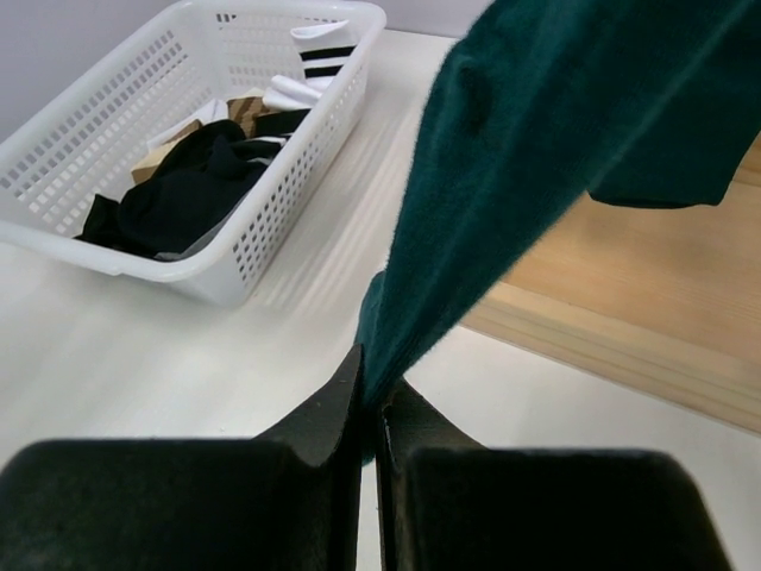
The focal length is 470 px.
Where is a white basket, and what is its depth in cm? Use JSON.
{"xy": [202, 50], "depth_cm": 53.5}
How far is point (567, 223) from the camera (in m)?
0.391
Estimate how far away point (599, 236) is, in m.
0.379
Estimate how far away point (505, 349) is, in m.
0.338
